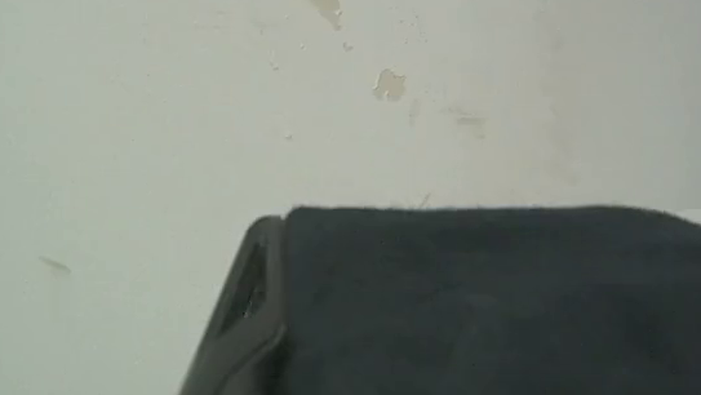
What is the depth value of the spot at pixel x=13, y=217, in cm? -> 27.0
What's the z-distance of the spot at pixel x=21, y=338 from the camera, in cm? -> 27.7
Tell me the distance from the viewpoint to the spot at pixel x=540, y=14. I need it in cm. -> 33.7
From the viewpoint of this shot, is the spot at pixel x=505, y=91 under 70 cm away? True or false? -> True.
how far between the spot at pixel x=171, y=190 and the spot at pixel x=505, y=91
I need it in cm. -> 17.6
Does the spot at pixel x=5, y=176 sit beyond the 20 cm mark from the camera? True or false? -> True.
